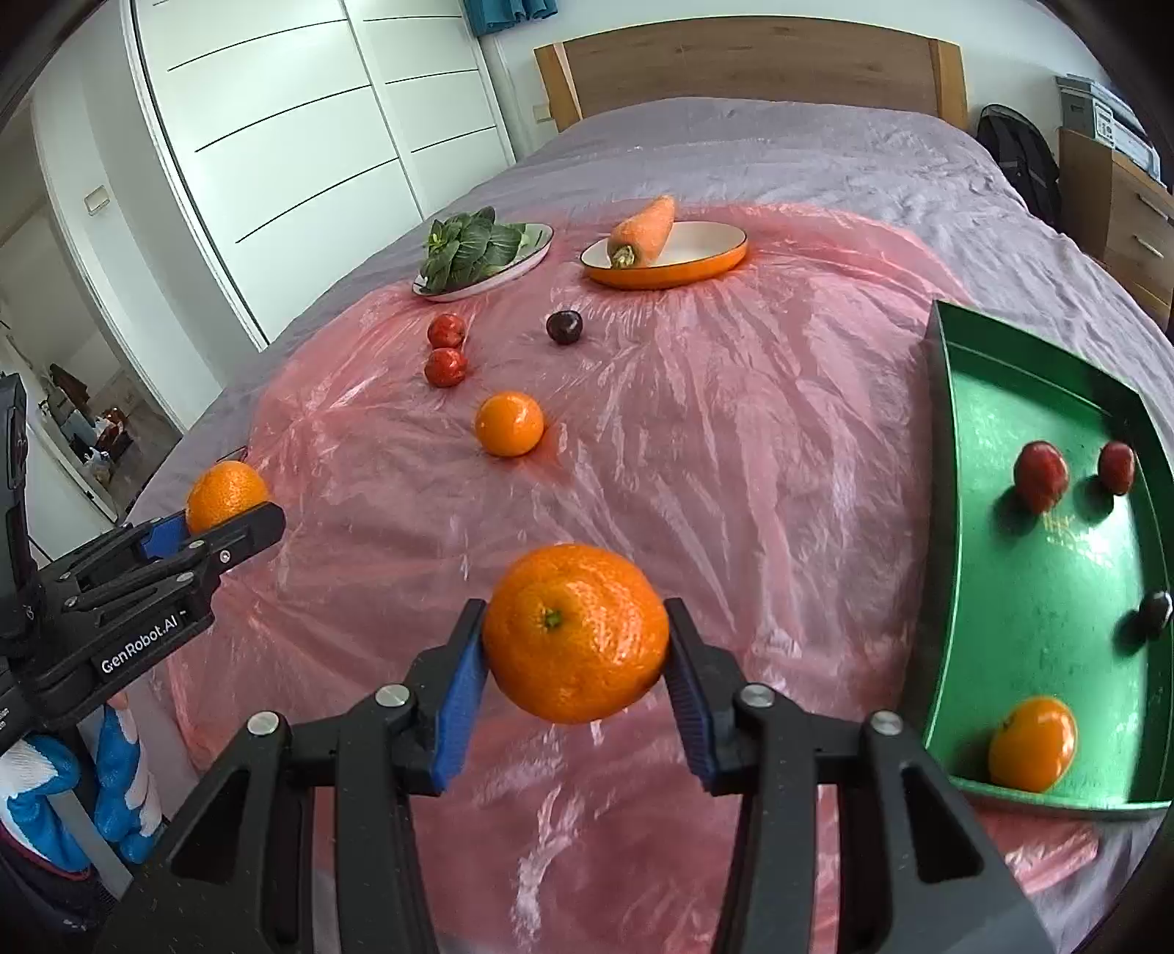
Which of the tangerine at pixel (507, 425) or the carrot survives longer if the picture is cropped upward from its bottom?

the carrot

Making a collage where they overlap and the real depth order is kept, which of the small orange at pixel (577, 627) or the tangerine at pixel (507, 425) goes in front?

the small orange

